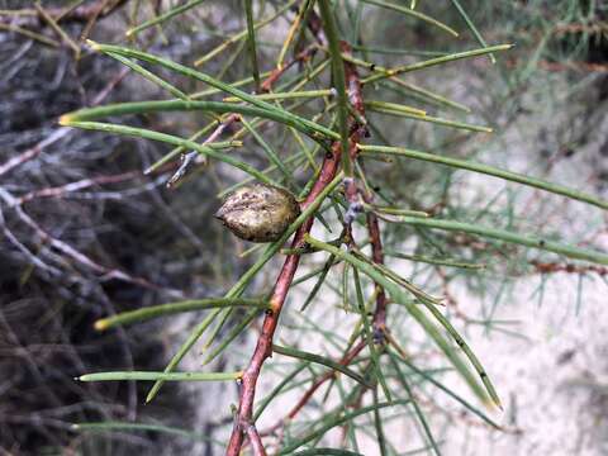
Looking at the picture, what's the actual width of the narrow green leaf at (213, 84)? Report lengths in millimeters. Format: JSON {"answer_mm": 2}
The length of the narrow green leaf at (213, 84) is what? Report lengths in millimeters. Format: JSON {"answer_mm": 71}
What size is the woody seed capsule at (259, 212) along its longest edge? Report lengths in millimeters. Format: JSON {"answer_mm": 22}
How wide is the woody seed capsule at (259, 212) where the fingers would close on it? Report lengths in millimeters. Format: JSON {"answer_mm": 15}
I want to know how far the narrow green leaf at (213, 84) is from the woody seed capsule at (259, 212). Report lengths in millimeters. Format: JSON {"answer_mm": 37}
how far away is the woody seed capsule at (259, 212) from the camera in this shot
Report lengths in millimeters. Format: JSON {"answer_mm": 226}
